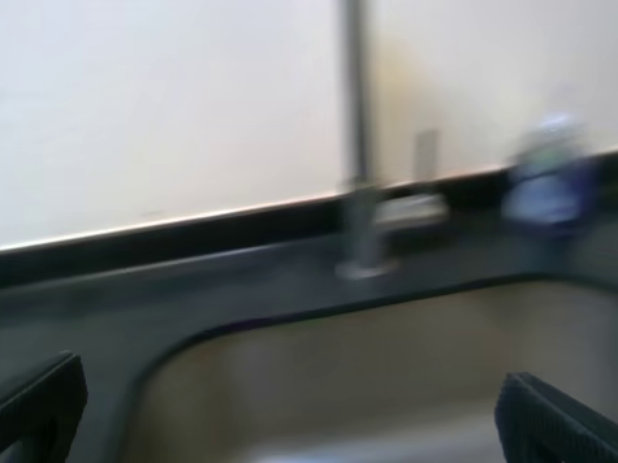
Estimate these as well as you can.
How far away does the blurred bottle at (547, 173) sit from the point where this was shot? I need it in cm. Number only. 44.9
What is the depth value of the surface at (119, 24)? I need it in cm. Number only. 40.6
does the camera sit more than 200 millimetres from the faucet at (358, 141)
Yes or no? yes
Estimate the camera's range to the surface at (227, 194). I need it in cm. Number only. 49.0
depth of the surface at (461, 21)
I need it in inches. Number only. 18.4
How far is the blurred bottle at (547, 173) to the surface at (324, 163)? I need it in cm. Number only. 23.3
